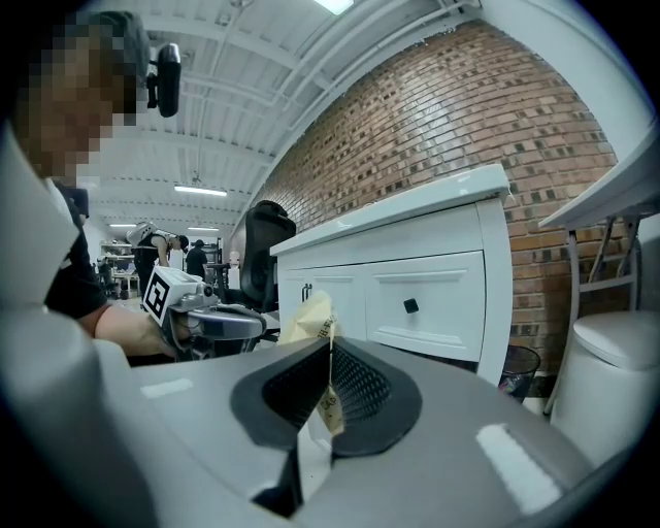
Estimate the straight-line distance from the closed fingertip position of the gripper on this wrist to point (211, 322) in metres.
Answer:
0.157

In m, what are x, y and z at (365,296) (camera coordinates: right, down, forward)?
(0.097, 0.097, 0.426)

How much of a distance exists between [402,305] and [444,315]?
98 millimetres

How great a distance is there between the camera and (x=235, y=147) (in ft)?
6.885

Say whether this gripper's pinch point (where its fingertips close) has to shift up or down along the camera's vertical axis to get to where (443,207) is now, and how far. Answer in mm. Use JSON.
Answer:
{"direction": "up", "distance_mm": 160}

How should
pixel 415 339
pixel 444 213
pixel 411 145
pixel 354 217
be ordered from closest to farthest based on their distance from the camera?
pixel 444 213
pixel 415 339
pixel 354 217
pixel 411 145

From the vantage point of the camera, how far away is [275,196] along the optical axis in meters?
2.262

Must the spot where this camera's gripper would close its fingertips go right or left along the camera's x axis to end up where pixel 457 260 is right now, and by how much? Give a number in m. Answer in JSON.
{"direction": "right", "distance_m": 0.245}

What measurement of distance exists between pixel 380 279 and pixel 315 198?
4.083 feet

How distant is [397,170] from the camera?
77.8 cm

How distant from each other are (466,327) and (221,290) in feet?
4.274

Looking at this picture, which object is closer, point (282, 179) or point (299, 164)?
point (299, 164)

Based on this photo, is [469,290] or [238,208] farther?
[238,208]

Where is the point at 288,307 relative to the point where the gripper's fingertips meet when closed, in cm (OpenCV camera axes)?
(-23.2, 20.2, 72.5)

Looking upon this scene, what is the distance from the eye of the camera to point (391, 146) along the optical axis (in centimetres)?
78.6

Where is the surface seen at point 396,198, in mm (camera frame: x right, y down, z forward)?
(143, -139, 311)

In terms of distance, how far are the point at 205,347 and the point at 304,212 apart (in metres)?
1.522

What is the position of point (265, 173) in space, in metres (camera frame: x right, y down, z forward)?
(-1.293, -1.744, 2.697)

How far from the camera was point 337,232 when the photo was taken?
45.8 cm

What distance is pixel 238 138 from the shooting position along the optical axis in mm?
1965

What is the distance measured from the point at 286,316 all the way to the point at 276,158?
2575 millimetres

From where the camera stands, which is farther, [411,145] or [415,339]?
[411,145]

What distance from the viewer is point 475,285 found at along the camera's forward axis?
0.219m

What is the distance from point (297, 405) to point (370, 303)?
370mm

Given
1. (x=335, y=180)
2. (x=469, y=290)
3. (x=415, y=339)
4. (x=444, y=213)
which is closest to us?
(x=469, y=290)

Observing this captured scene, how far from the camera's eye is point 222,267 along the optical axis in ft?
3.307

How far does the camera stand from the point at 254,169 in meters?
2.791
